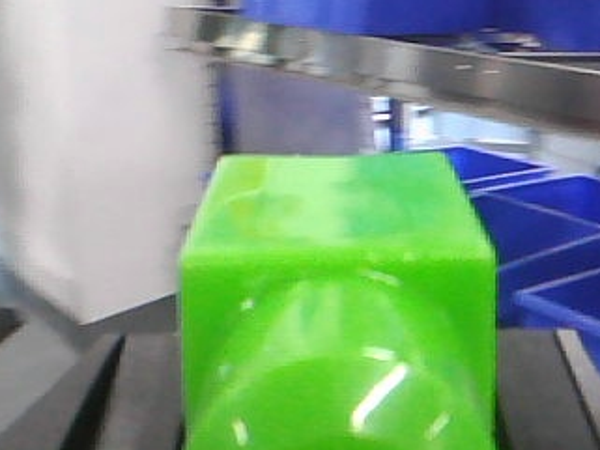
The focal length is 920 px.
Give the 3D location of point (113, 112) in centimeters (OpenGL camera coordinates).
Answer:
(-46.1, 27.7, -226.8)

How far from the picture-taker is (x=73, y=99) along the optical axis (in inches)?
86.70

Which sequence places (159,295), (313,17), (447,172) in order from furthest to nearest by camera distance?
(159,295) > (313,17) > (447,172)

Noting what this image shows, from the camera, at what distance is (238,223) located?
0.322 ft

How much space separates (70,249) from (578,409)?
2333 millimetres

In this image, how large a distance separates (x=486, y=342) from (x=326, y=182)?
0.095 feet

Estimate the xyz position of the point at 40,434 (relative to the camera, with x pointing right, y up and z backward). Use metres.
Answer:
(-0.025, -0.020, -0.094)

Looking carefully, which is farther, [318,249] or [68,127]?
[68,127]

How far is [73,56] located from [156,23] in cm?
22.6

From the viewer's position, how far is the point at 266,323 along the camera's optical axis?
88mm

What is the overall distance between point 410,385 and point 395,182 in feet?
0.117

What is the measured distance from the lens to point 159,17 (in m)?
2.265

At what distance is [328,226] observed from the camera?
0.318ft

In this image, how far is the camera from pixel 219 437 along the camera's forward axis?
8.3cm

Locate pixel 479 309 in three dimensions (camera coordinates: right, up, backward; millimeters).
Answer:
(18, -8, -91)

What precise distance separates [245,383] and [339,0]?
1688 millimetres

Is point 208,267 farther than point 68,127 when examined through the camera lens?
No

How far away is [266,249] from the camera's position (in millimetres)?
92

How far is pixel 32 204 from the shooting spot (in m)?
2.472

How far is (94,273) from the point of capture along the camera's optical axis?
7.767ft

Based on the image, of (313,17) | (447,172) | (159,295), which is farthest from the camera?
(159,295)
